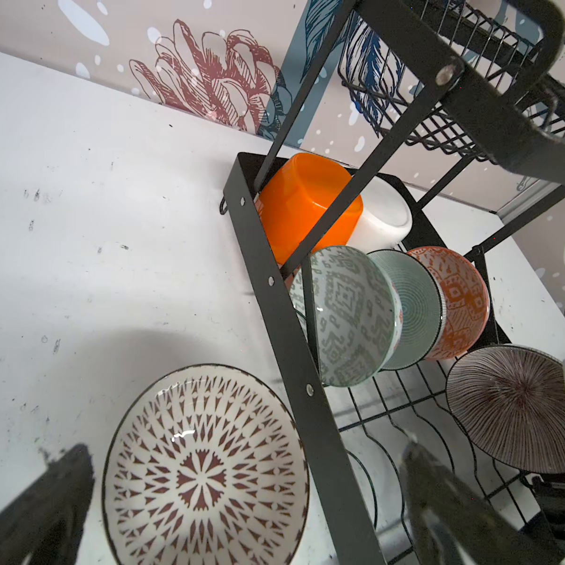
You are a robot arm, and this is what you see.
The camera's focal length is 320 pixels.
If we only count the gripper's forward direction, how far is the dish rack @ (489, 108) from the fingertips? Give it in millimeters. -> 97 mm
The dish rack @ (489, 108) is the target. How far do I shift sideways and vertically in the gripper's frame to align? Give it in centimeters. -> right 11.3 cm and up 8.6 cm
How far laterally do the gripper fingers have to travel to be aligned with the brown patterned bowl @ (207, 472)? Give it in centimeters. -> left 2.4 cm
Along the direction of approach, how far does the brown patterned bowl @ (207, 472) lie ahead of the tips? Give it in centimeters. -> 7.6 cm
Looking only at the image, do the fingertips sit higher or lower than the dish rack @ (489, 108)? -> lower
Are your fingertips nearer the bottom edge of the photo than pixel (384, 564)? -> no
